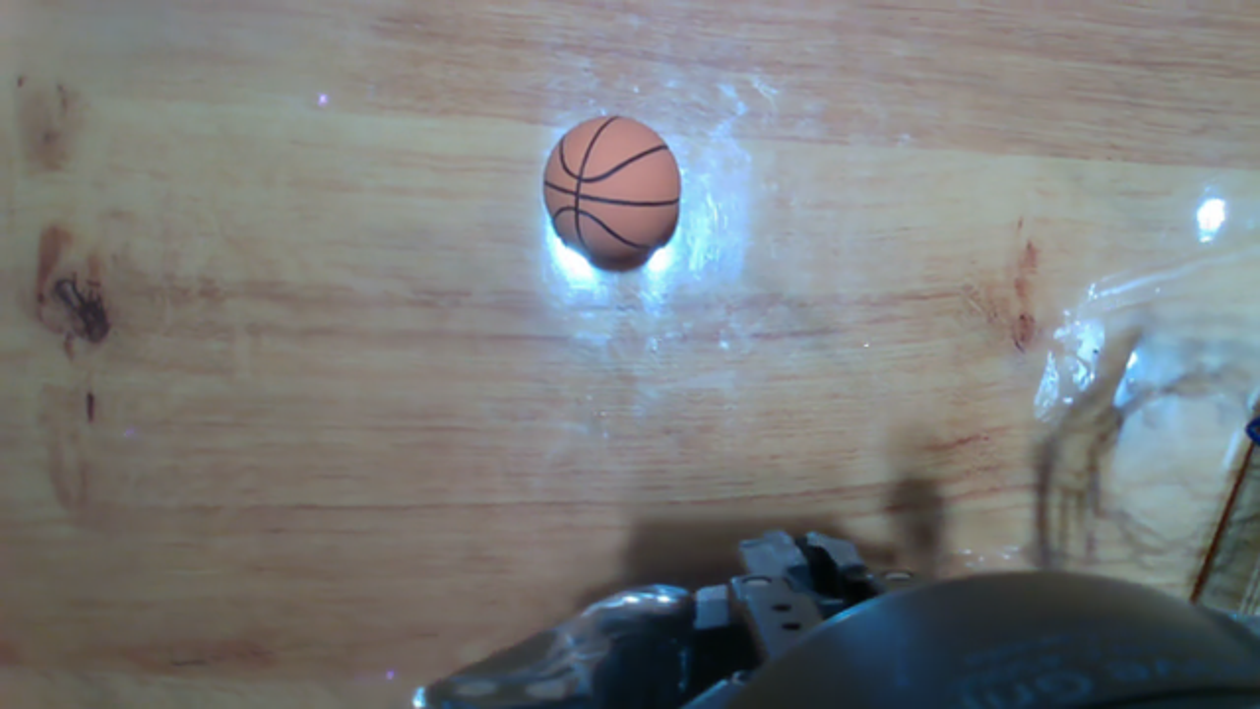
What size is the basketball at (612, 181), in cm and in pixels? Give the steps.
Physical size ≈ 6.2 cm
Endpoints: (612, 117), (612, 264)
Size in pixels = 264 - 117 = 147 px
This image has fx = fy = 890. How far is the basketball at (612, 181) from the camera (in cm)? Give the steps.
Distance = focal length · physical size / size in pixels = 890 · 6.2 / 147 = 37.5 cm
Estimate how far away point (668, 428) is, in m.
0.424
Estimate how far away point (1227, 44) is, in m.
0.419
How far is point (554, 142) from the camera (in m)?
0.423
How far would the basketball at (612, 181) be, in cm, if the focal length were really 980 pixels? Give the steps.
Distance = focal length · physical size / size in pixels = 980 · 6.2 / 147 = 41.3 cm
